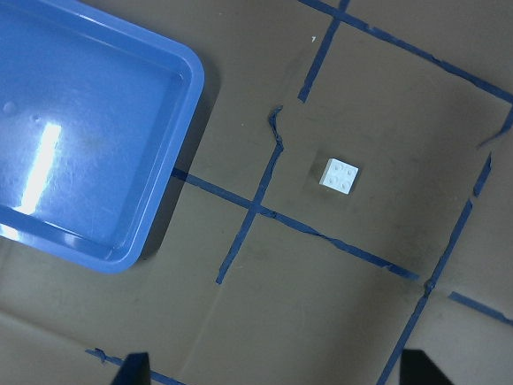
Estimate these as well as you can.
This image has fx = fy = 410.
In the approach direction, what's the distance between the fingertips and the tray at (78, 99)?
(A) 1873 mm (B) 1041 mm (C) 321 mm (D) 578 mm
(C)
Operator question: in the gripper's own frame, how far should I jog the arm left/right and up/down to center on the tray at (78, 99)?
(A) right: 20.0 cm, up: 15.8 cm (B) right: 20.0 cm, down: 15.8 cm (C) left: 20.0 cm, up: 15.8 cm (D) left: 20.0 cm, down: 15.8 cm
(C)
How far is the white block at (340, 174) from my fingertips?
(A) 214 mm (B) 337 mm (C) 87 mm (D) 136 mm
(B)
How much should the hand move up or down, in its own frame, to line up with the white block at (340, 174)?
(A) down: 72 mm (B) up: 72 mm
(B)
